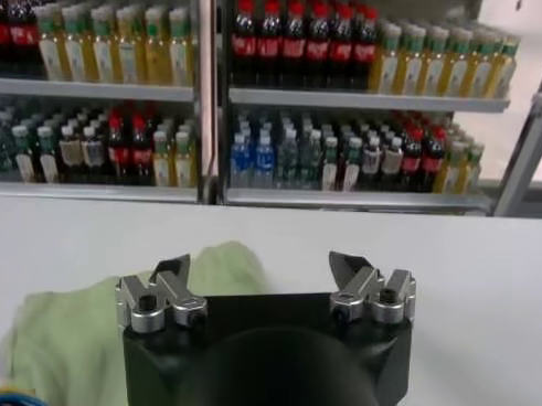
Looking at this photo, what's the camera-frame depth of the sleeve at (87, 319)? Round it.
0.22 m

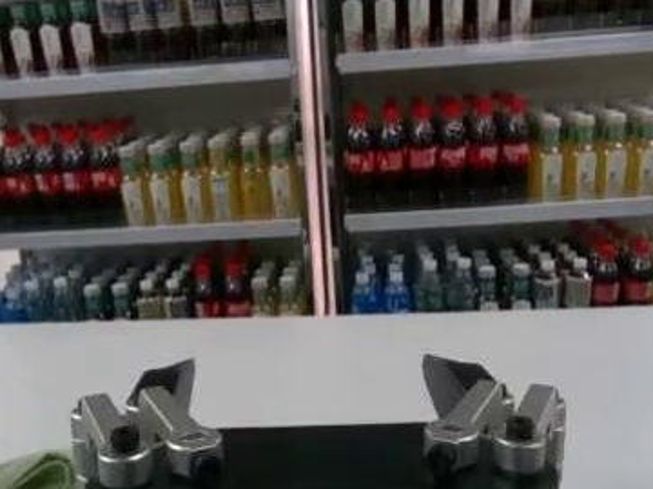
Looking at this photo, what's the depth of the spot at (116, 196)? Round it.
1.46 m

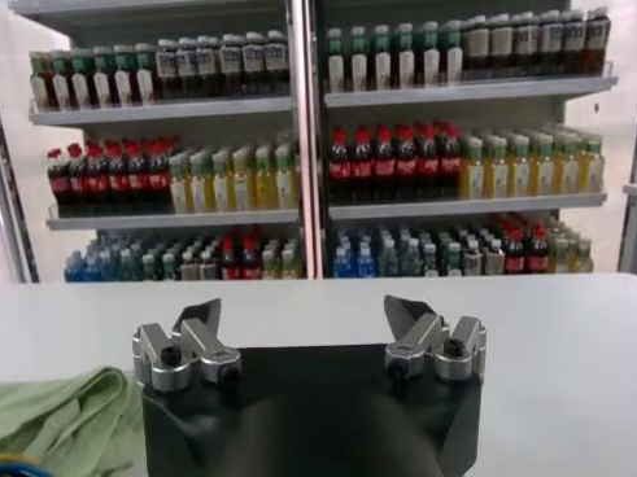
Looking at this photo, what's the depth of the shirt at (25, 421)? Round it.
0.34 m

